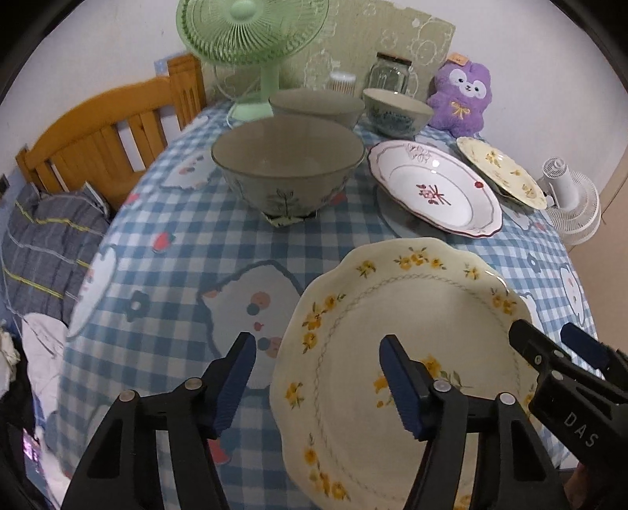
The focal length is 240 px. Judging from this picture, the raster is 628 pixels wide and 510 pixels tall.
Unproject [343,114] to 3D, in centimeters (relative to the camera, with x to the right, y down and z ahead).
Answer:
(3.0, -17.8, 22.7)

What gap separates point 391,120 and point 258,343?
1.116 feet

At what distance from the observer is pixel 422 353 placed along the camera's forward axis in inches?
6.14

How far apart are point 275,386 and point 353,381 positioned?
0.054 meters

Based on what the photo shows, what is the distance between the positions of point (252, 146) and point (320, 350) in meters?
0.188

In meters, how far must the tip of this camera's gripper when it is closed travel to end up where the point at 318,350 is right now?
0.015

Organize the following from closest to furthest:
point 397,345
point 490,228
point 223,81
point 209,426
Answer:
point 209,426, point 397,345, point 490,228, point 223,81

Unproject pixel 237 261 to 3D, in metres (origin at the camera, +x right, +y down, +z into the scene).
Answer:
(-0.066, -0.011, 0.194)

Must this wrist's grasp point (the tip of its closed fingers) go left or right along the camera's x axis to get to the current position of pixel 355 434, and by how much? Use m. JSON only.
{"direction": "right", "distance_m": 0.024}

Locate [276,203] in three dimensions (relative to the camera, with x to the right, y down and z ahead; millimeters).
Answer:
(-29, -51, 167)

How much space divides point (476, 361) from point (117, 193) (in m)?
0.972

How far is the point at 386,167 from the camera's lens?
0.259 metres

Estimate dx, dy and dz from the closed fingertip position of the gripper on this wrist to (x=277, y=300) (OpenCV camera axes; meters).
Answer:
(-0.029, -0.015, 0.048)

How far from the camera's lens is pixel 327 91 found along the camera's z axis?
0.283 metres

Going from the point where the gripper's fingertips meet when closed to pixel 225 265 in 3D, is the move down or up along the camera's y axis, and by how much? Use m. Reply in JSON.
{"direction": "up", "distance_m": 0.042}

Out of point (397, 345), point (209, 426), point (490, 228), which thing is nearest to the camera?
point (209, 426)

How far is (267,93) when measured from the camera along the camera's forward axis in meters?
0.346

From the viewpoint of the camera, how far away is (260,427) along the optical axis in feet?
0.423

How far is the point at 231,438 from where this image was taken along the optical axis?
12.2cm

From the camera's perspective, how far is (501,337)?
0.506 ft

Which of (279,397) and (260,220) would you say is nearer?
(279,397)

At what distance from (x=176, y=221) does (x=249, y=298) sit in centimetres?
12.1

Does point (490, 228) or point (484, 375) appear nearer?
point (484, 375)

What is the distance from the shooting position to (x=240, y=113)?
0.347m

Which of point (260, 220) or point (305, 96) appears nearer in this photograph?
point (260, 220)

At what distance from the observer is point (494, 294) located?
0.164m

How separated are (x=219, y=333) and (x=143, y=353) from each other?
2.66 inches
